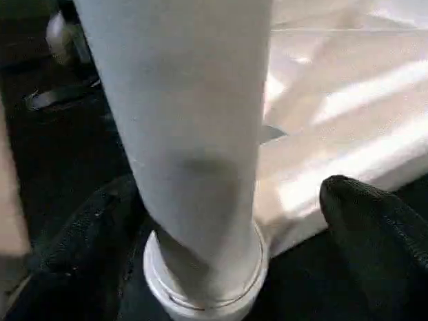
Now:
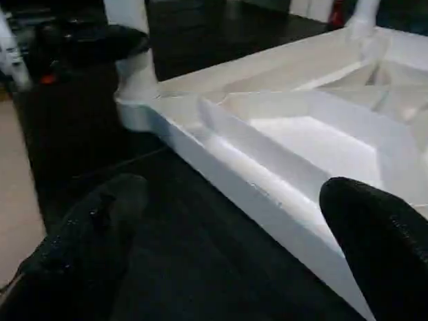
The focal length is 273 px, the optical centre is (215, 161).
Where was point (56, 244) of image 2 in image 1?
on the gripper
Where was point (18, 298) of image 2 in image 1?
on the gripper
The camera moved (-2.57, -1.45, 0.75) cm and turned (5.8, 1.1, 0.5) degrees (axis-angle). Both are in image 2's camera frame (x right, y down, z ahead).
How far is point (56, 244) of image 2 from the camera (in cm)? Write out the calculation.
In image 1: it moves with the camera, so can't triangulate
Depth by eye ≈ 5.8 cm
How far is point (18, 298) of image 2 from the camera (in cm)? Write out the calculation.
In image 1: it moves with the camera, so can't triangulate
Depth by eye ≈ 4.8 cm
